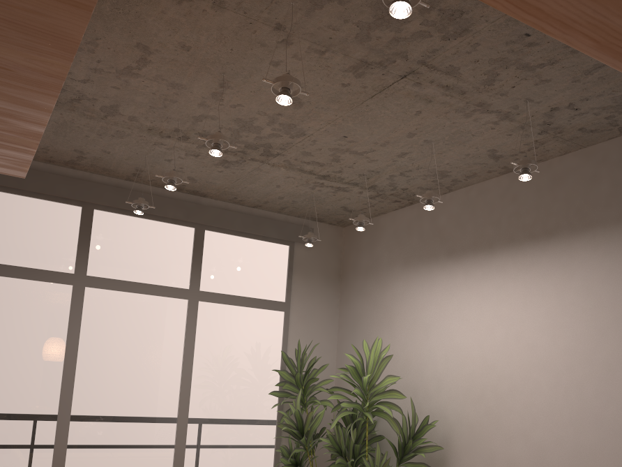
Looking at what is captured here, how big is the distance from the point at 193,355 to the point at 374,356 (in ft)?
6.10

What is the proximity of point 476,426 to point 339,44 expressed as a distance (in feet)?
9.80

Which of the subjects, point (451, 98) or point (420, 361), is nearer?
point (451, 98)

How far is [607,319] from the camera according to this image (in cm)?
381

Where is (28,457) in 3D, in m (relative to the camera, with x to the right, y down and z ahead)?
(-2.29, 1.80, 4.86)

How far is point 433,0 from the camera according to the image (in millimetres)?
2806

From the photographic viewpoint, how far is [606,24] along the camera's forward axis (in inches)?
72.2

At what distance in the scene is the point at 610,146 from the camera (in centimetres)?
406

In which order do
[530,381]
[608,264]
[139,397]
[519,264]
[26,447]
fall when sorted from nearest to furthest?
[608,264]
[530,381]
[519,264]
[26,447]
[139,397]

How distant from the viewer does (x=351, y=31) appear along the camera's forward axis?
309cm

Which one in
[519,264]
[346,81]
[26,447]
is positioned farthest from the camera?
[26,447]

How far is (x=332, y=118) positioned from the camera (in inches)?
160

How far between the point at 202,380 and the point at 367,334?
1660mm

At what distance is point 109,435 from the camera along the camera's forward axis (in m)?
5.19

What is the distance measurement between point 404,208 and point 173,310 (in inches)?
93.3

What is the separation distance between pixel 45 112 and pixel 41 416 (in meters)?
3.52

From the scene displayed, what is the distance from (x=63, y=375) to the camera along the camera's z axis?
5101 millimetres

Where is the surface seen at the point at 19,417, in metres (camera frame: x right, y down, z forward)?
(-2.36, 1.48, 4.89)

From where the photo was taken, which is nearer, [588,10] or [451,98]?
[588,10]

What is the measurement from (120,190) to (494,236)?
3.25 m

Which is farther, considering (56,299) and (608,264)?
(56,299)

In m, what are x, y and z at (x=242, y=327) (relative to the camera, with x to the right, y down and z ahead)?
(-0.67, 0.92, 5.98)

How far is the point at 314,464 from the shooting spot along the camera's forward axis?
241 inches
